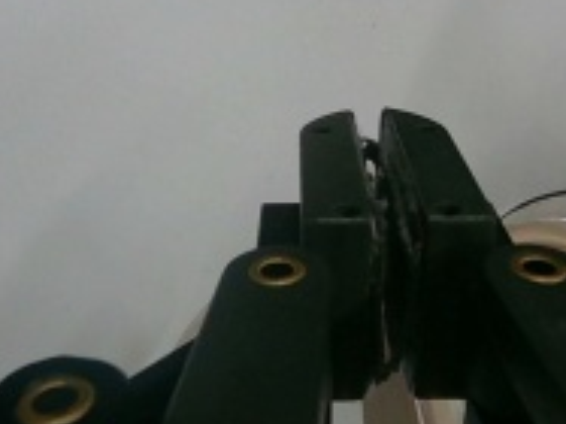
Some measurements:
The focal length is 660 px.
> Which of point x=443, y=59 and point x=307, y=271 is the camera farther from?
point x=443, y=59
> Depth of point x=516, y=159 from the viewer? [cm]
29.5 centimeters
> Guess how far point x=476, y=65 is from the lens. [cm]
32.0 centimeters
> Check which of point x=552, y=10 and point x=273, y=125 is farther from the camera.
point x=552, y=10
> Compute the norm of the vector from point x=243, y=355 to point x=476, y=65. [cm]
28.8 centimeters
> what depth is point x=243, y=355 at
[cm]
6.4 centimeters
